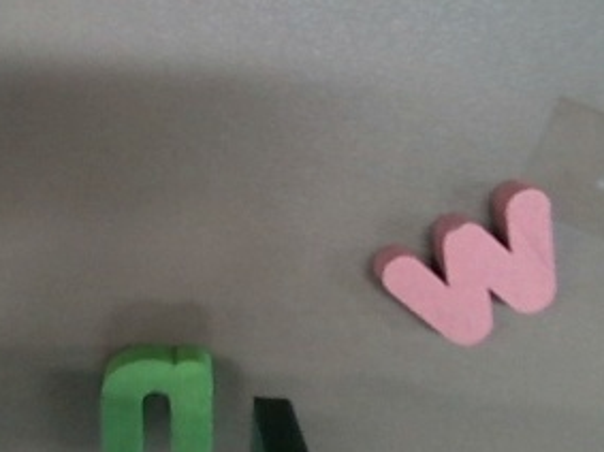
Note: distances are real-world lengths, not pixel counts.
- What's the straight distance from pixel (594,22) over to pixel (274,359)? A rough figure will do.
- approximately 9 cm
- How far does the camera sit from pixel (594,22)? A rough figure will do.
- approximately 17 cm
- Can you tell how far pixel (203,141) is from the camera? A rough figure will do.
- approximately 17 cm
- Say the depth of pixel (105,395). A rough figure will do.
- approximately 17 cm
